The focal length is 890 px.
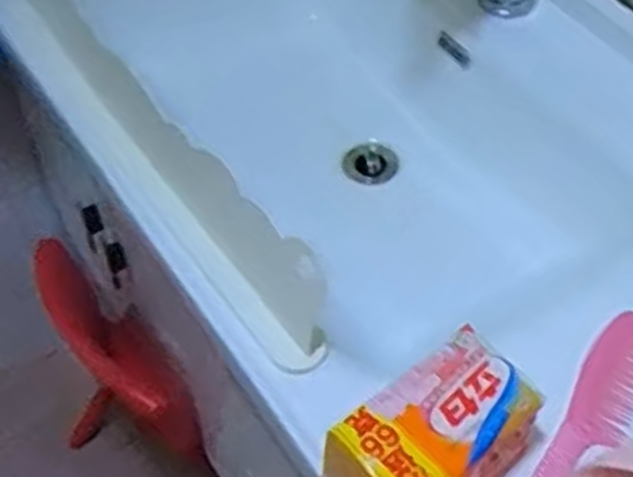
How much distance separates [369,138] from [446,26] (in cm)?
14.3

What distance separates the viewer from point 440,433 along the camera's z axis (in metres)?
0.509

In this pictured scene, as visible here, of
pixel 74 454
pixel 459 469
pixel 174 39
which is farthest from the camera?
pixel 74 454

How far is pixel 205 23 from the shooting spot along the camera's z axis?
96.5cm

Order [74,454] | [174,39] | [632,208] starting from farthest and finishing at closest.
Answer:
[74,454] → [174,39] → [632,208]

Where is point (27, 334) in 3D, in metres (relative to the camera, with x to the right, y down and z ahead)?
(-0.445, 0.148, 1.461)

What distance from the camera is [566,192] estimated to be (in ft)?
2.645

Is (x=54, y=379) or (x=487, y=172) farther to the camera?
(x=54, y=379)

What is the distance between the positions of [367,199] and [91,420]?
740 mm

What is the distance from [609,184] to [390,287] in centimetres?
22.8

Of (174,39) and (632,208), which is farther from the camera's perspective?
(174,39)

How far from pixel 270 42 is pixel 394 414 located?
1.894 feet

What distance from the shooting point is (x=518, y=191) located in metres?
0.836

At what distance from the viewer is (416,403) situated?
0.517 metres

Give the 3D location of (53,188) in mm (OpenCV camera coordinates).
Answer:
(-345, -67, 1234)

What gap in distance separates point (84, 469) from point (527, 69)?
0.958 meters

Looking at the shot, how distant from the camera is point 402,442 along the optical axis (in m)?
0.503

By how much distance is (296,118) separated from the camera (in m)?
0.948

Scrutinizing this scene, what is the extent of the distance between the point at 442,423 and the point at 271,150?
0.473m

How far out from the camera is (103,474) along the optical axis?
55.59 inches

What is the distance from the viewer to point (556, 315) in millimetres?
776

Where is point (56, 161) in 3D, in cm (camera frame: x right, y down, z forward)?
(-33.7, -10.1, 121.7)

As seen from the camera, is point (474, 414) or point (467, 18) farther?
point (467, 18)
